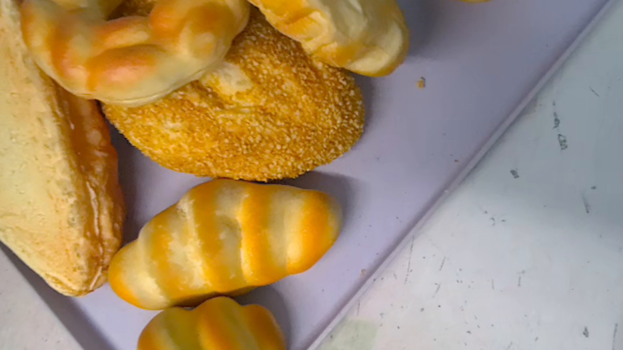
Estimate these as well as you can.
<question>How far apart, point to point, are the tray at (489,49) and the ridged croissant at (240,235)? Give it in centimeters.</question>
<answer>approximately 17.7 cm</answer>
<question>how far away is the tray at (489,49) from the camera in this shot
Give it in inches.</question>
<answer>approximately 10.6 in</answer>
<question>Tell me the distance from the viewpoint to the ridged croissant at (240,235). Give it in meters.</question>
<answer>approximately 0.235 m</answer>
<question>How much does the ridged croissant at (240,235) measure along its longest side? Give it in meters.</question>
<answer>approximately 0.129 m</answer>
